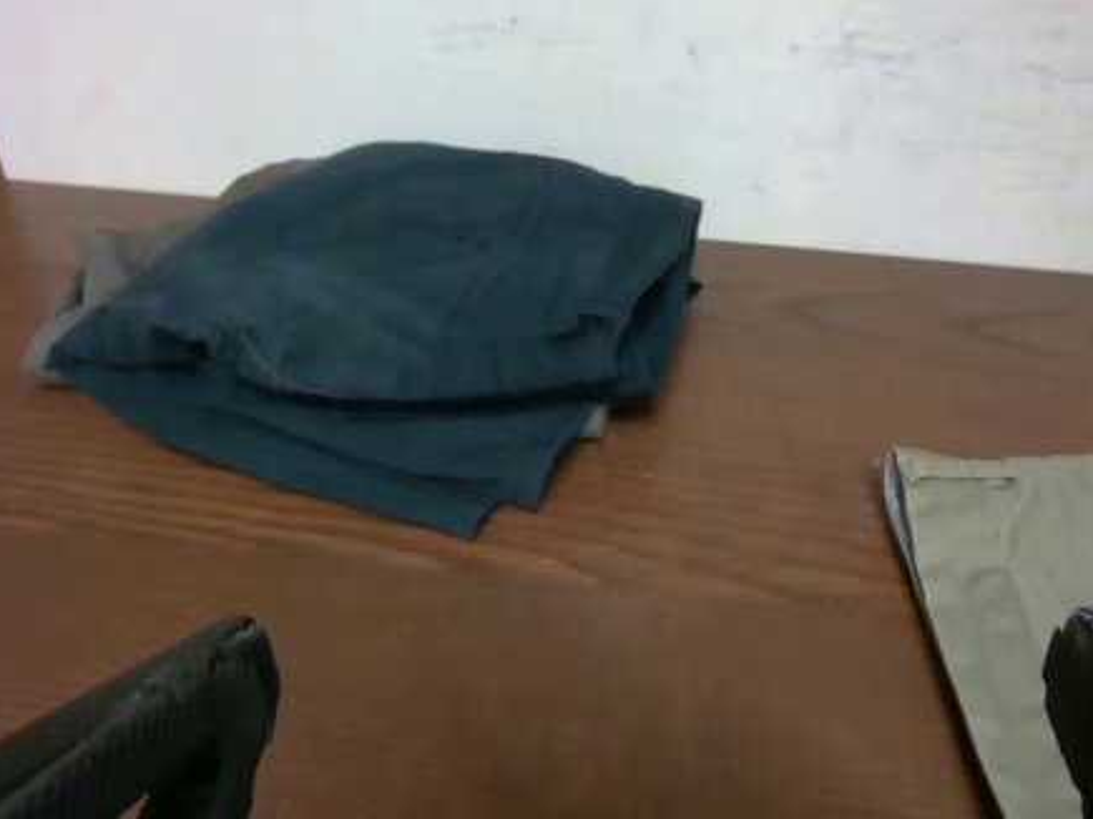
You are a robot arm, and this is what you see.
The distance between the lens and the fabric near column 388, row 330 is 39 centimetres.
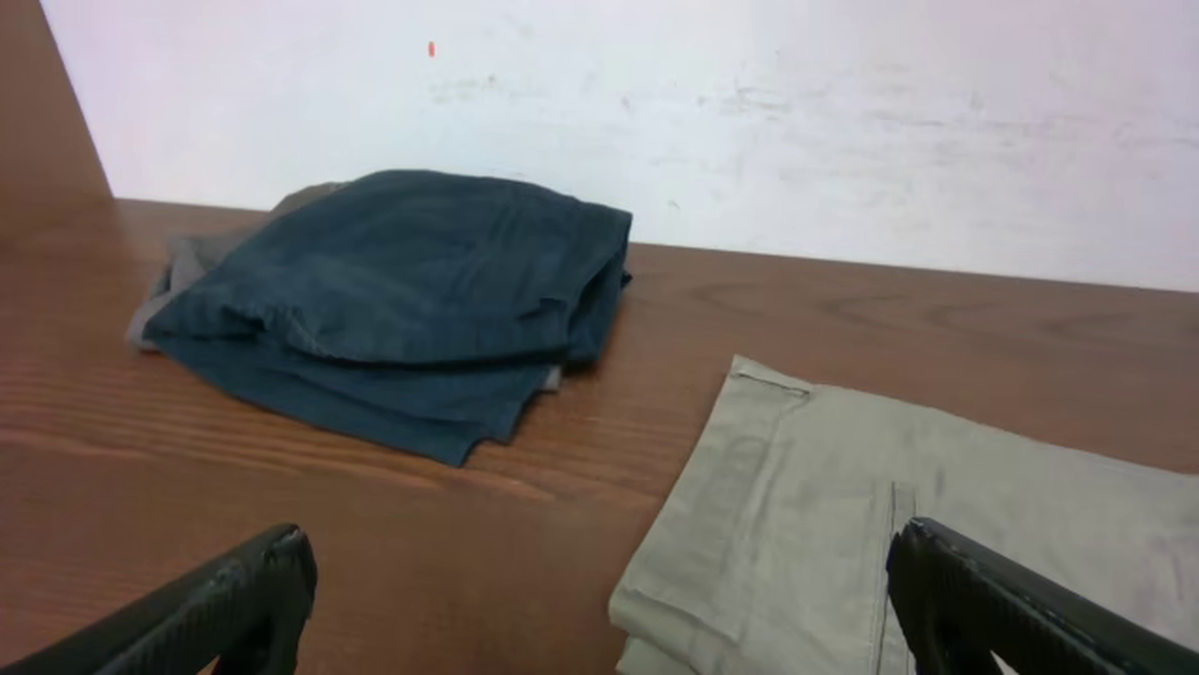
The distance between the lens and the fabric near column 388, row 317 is 38 centimetres.
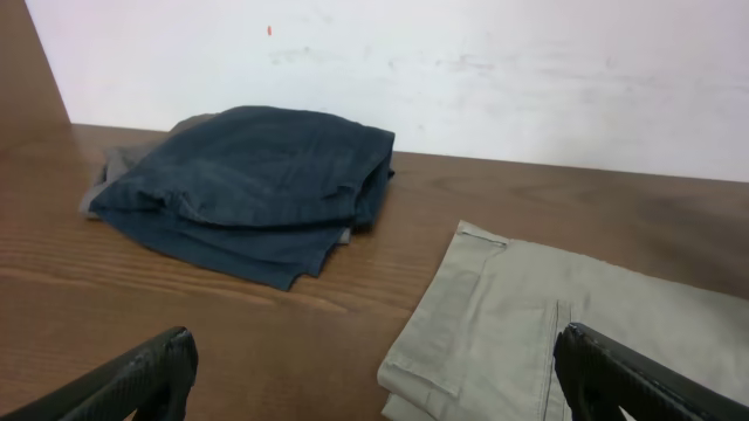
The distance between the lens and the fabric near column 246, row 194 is 39 centimetres.
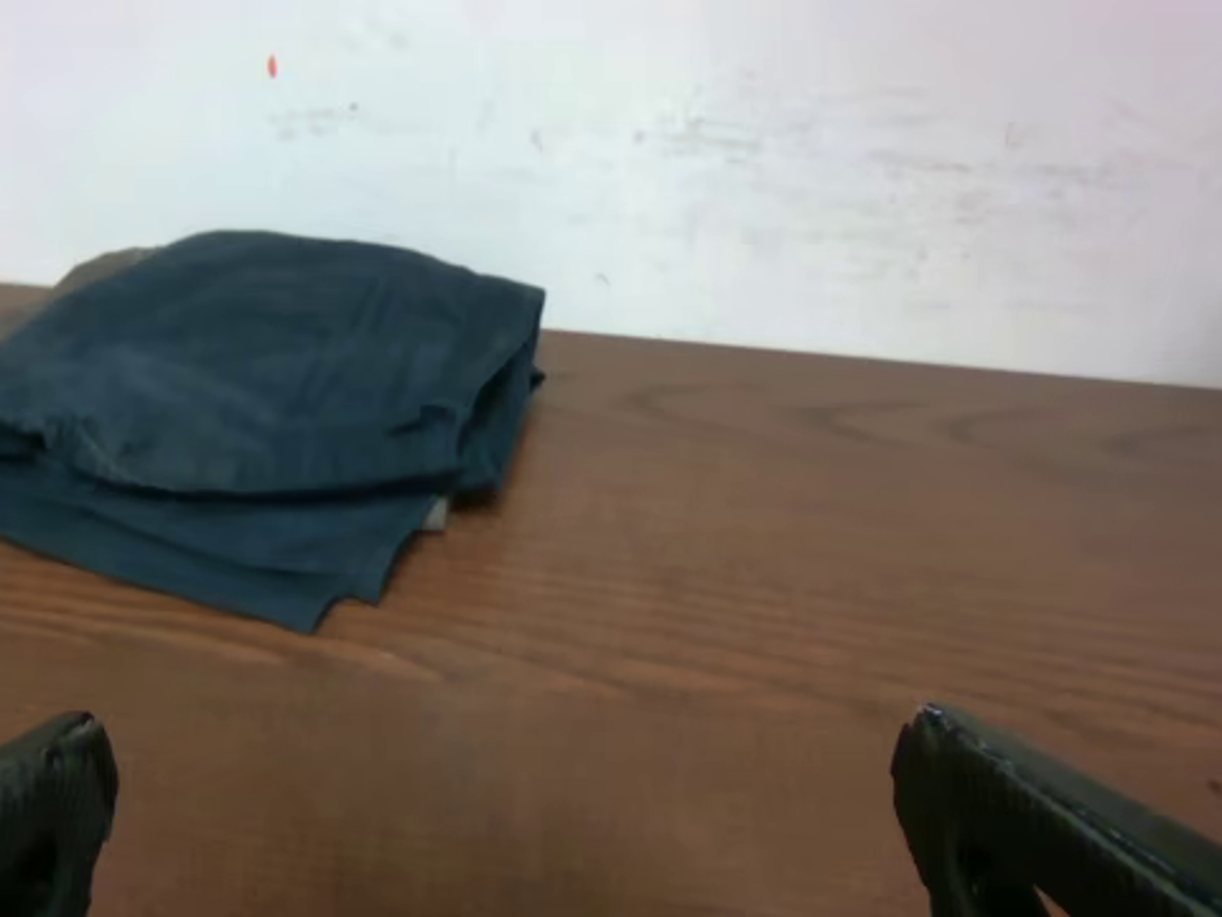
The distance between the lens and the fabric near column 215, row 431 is 38 centimetres.
